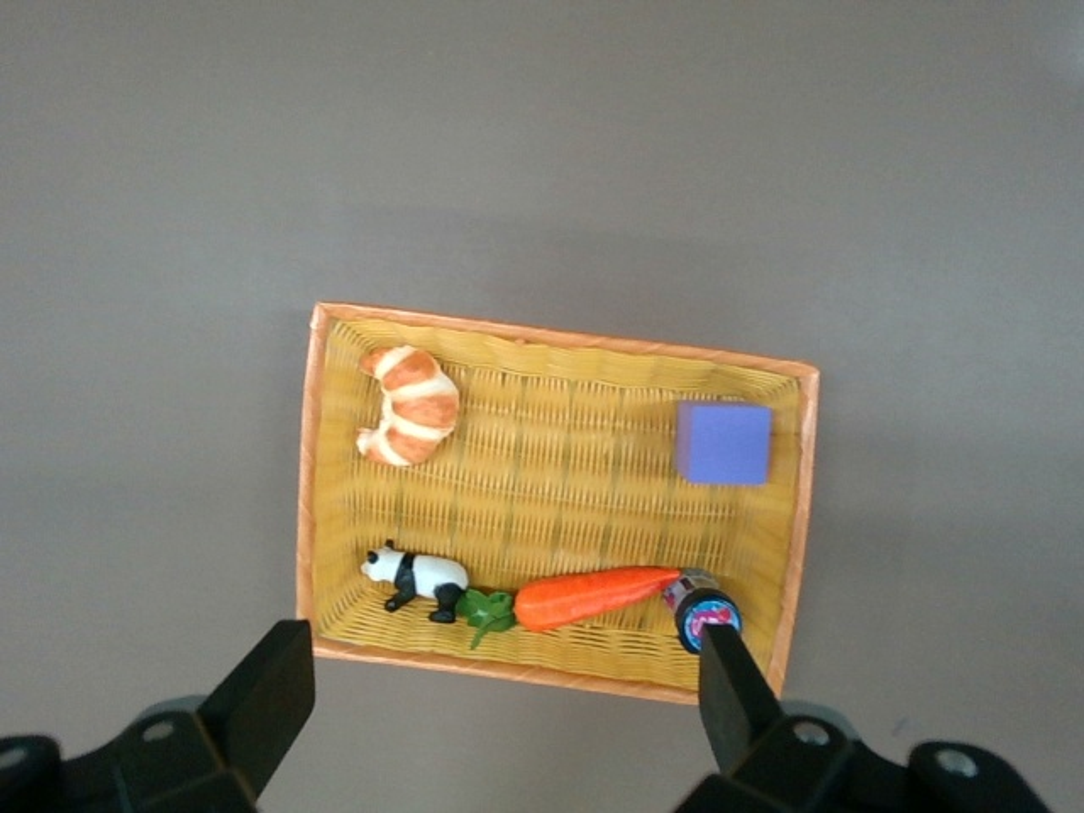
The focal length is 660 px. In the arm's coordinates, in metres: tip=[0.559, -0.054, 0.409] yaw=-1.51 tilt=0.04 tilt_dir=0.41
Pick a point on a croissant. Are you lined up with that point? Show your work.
Croissant: at (419, 410)
Spot straight below the gripper: (543, 461)
Gap right in the image ≈ -0.096 m
Gap up in the image ≈ 0.048 m
Image right, in the arm's axes = (cos(yaw), sin(yaw)) = (cos(-1.51), sin(-1.51)) = (0.061, -0.998)
Image up, in the arm's axes = (-sin(yaw), cos(yaw)) = (0.998, 0.061)
Move = gap right × image right + gap up × image up = -0.096 × (0.061, -0.998) + 0.048 × (0.998, 0.061) = (0.042, 0.099) m
Target = tip + move = (0.559, -0.054) + (0.042, 0.099) = (0.601, 0.045) m
Length of the move = √(0.042² + 0.099²) = 0.108 m
Lined up (within 0.02 m)? 0.108 ≥ 0.02, so no
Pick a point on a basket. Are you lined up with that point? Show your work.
Basket: at (554, 478)
Spot straight below the gripper: (543, 461)
Gap right in the image ≈ 0.010 m
Gap up in the image ≈ -0.015 m
Image right, in the arm's axes = (cos(yaw), sin(yaw)) = (cos(-1.51), sin(-1.51)) = (0.061, -0.998)
Image up, in the arm's axes = (-sin(yaw), cos(yaw)) = (0.998, 0.061)
Move = gap right × image right + gap up × image up = 0.010 × (0.061, -0.998) + (-0.015) × (0.998, 0.061) = (-0.014, -0.011) m
Target = tip + move = (0.559, -0.054) + (-0.014, -0.011) = (0.545, -0.065) m
Length of the move = √((-0.014)² + (-0.011)²) = 0.018 m
Lined up (within 0.02 m)? 0.018 < 0.02, so yes
